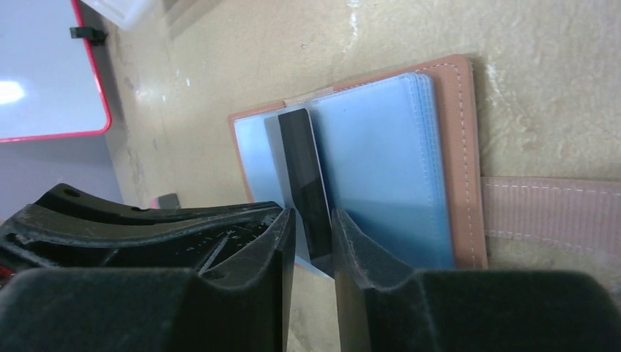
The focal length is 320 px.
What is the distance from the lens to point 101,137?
2.208 ft

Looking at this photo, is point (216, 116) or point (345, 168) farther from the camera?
point (216, 116)

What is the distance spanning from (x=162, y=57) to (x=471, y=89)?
290 millimetres

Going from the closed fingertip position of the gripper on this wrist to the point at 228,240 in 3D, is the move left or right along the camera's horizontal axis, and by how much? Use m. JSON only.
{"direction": "left", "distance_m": 0.045}

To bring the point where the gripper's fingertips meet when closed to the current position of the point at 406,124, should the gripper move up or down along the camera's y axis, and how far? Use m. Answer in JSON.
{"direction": "up", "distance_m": 0.035}

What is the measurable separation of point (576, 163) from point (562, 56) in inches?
1.16

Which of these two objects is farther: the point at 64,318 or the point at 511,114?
the point at 511,114

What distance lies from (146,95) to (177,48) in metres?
0.127

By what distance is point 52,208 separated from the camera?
0.150m

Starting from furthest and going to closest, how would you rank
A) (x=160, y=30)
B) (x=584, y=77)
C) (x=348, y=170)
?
(x=160, y=30), (x=348, y=170), (x=584, y=77)

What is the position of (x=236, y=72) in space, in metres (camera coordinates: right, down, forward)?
(-0.052, -0.071, 0.207)

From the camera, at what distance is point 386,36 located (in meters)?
0.122

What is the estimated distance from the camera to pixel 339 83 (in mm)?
145

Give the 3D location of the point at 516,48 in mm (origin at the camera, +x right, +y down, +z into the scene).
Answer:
(58, -39, 92)

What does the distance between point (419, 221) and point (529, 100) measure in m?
0.053

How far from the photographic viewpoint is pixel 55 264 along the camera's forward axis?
13.0cm

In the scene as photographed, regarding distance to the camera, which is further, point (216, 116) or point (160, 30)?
point (160, 30)

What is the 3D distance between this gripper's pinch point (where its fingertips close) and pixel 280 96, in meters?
0.072

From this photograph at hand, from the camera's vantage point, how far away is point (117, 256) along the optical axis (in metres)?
0.144

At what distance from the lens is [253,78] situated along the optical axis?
0.641 ft

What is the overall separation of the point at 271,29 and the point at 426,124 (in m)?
0.109

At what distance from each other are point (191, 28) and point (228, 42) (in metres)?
0.056

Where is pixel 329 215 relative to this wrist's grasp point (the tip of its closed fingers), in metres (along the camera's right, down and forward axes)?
(0.008, 0.001, 0.004)

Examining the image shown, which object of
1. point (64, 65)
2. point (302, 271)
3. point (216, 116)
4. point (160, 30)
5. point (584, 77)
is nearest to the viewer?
point (584, 77)

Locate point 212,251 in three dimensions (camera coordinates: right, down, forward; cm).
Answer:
(-5.5, 3.7, 16.6)

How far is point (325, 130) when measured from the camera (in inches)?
5.64

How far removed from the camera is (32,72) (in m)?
0.439
